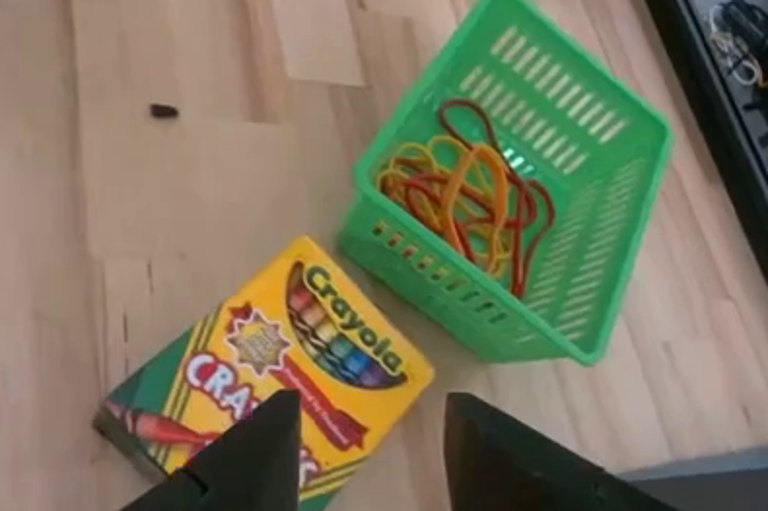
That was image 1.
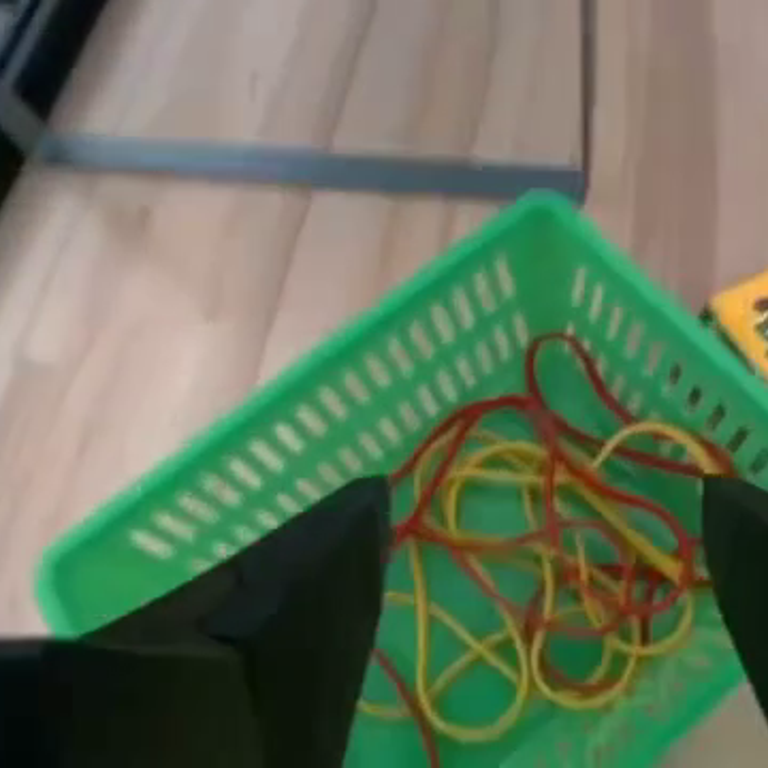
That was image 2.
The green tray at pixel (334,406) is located 82 millimeters from the end effector's fingertips.
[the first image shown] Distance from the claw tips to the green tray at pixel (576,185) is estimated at 266 millimeters.
